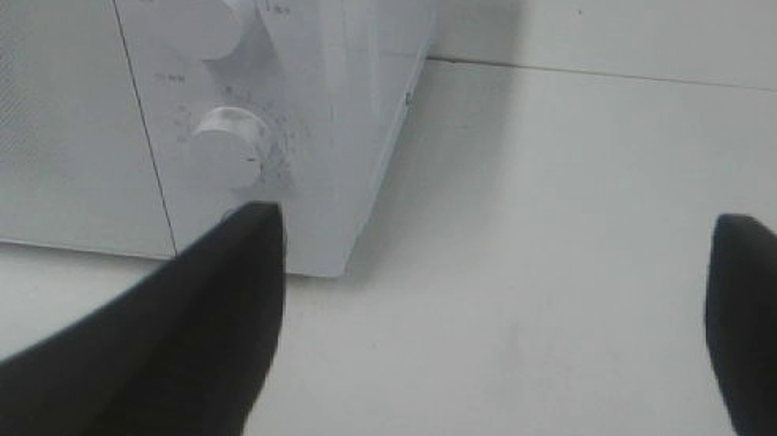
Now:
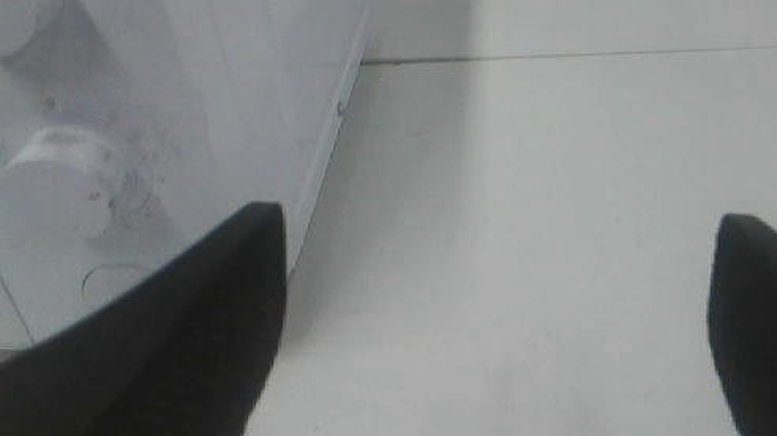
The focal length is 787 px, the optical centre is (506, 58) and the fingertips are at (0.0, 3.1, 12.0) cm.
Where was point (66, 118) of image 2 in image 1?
[237, 101]
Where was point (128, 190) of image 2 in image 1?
[271, 157]
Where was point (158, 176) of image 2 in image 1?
[291, 148]
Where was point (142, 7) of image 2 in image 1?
[305, 33]
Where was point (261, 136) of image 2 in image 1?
[358, 124]
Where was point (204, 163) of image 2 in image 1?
[324, 143]
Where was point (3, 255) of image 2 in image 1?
[170, 190]
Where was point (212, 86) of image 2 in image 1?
[337, 88]
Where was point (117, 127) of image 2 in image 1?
[271, 111]
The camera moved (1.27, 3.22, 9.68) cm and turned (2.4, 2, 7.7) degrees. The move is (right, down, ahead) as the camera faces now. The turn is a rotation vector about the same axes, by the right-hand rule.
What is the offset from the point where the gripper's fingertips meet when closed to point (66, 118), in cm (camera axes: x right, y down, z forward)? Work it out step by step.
Match in image 1: (237, 101)
Lens distortion: small
Without the rotation = (237, 101) rotated by (-2.4, -2, -7.7) degrees = (215, 173)
Shift in x = 215 - 66 = 149 px
Pixels from centre = 215 - 506 = -291 px
Depth = (focal length * move right - pixels from centre * move ahead) / shift = (787 * 1.27 - (-291) * 9.68) / 149 = (999.49 - (-2816.88)) / 149 = 3816.37 / 149 = 25.6 cm
Right of the camera = (x - centre x) * depth / focal length = (66 - 506) * 25.6 / 787 = -14.3 cm
Down from the camera = (y - centre y) * depth / focal length = (118 - 58) * 25.6 / 787 = 2.0 cm
From the fingertips = (right, down, depth) - fingertips = (-14.3, 2.0, 25.6) - (0.0, 3.1, 12.0) = (-14.3, -1.1, 13.6) cm
Between the fingers? no
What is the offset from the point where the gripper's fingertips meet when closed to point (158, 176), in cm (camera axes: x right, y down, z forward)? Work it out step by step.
Match in image 1: (291, 148)
Lens distortion: small
Without the rotation = (291, 148) rotated by (-2.4, -2, -7.7) degrees = (276, 213)
Shift in x = 276 - 158 = 118 px
Pixels from centre = 276 - 506 = -230 px
Depth = (focal length * move right - pixels from centre * move ahead) / shift = (787 * 1.27 - (-230) * 9.68) / 118 = (999.49 - (-2226.4)) / 118 = 3225.89 / 118 = 27.3 cm
Right of the camera ≈ -12.0 cm
Down from the camera ≈ 4.0 cm
From the fingertips = (right, down, depth) - fingertips = (-12.0, 4.0, 27.3) - (0.0, 3.1, 12.0) = (-12.0, 0.9, 15.3) cm
Between the fingers? no
